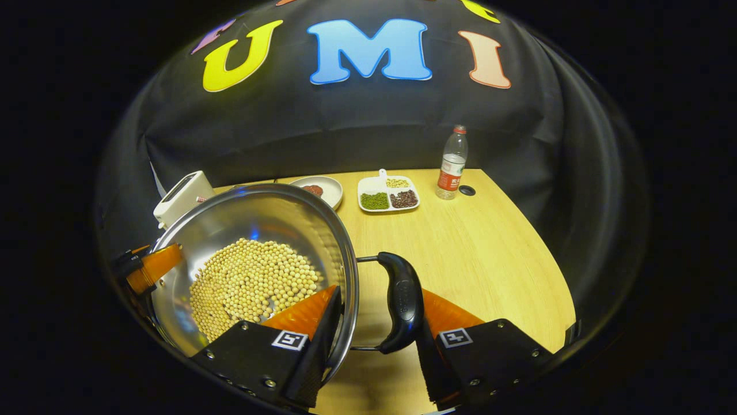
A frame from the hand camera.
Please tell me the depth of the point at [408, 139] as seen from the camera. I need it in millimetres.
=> 521
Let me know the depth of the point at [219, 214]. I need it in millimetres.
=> 177
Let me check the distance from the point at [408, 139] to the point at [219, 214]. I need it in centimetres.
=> 53.0
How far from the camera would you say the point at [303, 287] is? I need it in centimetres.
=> 16.0
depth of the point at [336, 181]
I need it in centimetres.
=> 50.8
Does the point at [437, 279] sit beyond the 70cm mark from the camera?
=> no
